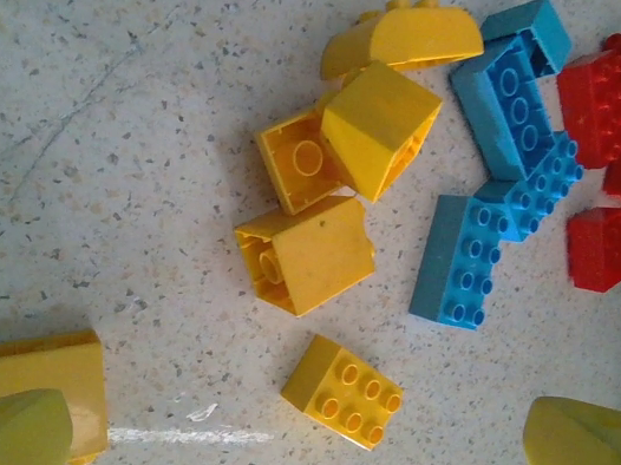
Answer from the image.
Work out how far left or right the yellow bricks is from the claw.
Answer: 8 millimetres to the right
Tell me how much farther the gripper must advance to line up with the yellow bricks.
Answer: Around 79 millimetres
